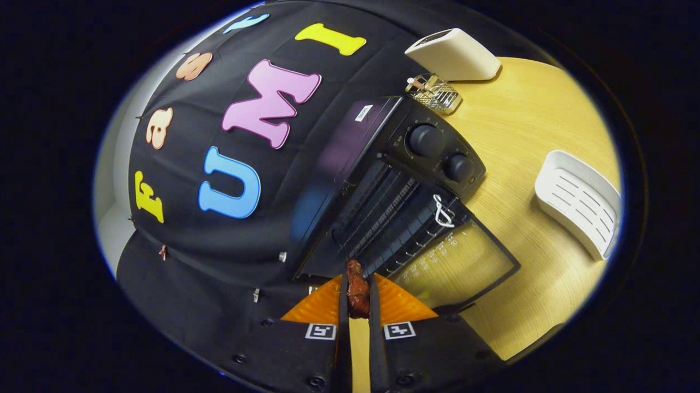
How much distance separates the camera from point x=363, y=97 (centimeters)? 57 centimeters
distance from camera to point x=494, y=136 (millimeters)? 222 millimeters
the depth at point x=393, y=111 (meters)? 0.15 meters
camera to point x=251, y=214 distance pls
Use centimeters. 72 centimeters
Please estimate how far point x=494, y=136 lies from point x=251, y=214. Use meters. 0.87 meters
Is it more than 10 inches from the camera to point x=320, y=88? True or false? True
